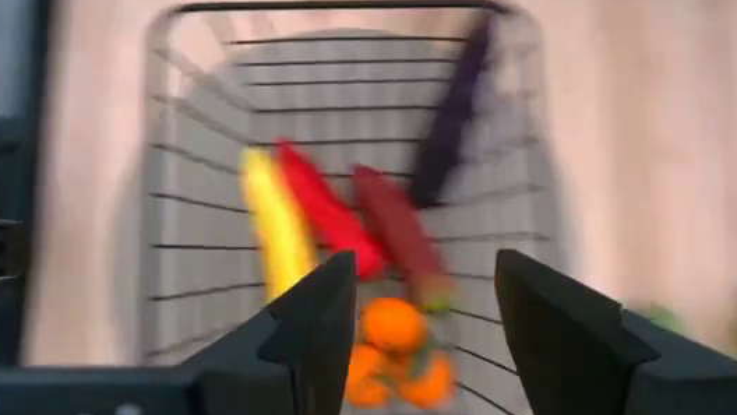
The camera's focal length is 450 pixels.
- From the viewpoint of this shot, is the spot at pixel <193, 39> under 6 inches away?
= Nope.
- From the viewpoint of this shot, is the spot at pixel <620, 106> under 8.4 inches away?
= Nope.
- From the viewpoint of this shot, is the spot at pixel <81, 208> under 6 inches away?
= Nope.
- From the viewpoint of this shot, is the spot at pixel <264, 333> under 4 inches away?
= Yep.
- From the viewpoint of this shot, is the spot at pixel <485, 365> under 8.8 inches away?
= Nope.
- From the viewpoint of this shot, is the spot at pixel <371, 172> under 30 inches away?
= Yep.
